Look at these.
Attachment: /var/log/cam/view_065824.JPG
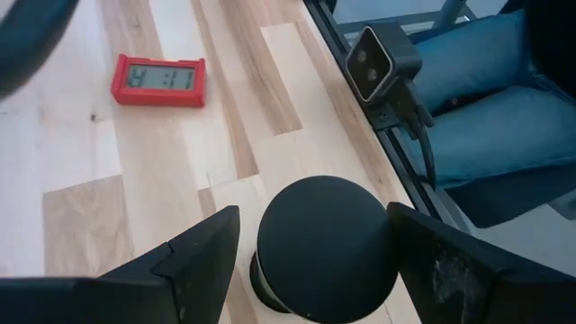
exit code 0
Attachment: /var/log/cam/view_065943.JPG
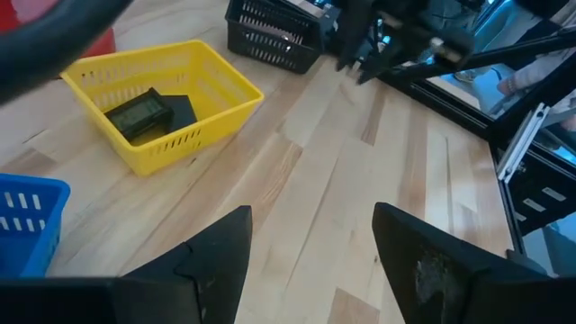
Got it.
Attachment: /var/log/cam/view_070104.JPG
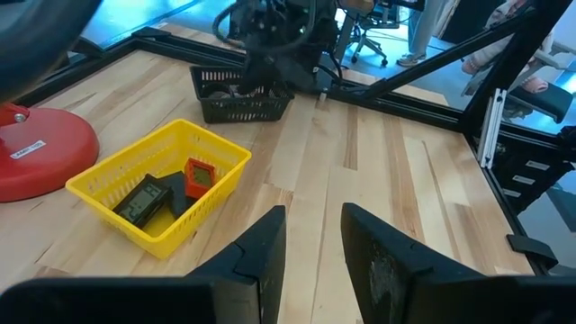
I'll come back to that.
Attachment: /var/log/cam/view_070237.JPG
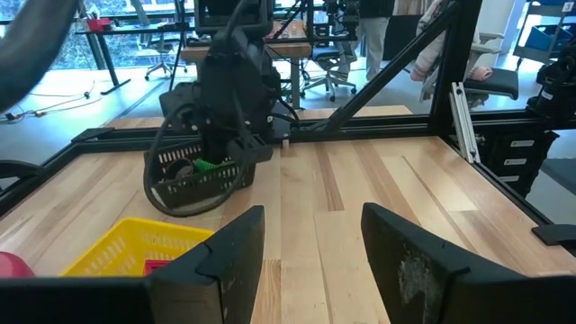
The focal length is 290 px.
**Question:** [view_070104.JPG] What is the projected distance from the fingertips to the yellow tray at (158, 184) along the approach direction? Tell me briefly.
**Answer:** 19.7 cm forward.

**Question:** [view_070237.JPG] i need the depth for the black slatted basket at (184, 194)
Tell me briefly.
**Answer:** I'd say 41.4 cm.

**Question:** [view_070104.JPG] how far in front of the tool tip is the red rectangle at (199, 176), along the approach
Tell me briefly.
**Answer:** The red rectangle at (199, 176) is 22.6 cm ahead.

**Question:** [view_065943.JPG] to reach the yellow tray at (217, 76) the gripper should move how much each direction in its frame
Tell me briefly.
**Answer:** It's 9.6 cm to the left, 3.7 cm up and 25.7 cm forward.

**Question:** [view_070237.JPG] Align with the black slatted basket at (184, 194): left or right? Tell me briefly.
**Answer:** Left for the black slatted basket at (184, 194).

